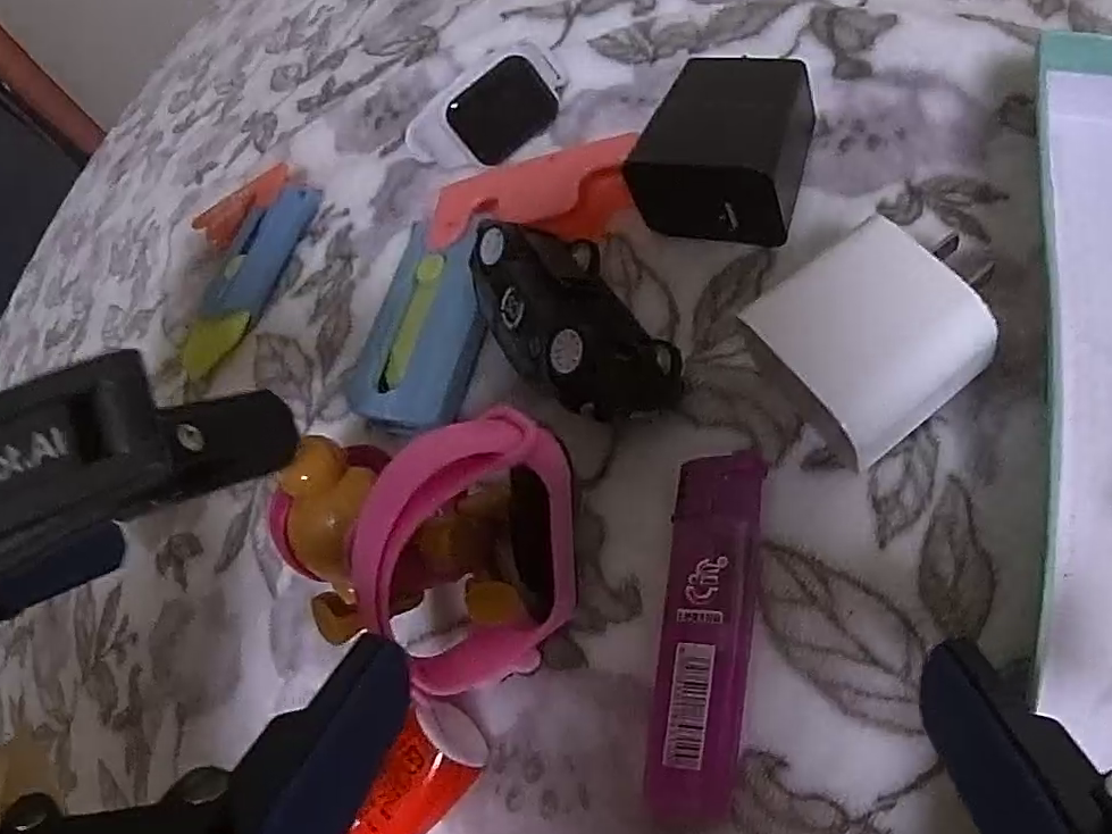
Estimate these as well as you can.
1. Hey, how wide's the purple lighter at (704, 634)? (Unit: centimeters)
approximately 2.0 cm
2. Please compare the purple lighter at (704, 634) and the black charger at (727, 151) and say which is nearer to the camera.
the purple lighter
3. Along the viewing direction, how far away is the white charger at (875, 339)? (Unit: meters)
approximately 0.135 m
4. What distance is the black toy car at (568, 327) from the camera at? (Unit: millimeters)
approximately 156 mm
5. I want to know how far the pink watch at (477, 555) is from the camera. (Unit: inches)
approximately 5.8 in
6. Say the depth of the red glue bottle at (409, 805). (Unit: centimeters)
approximately 13.8 cm
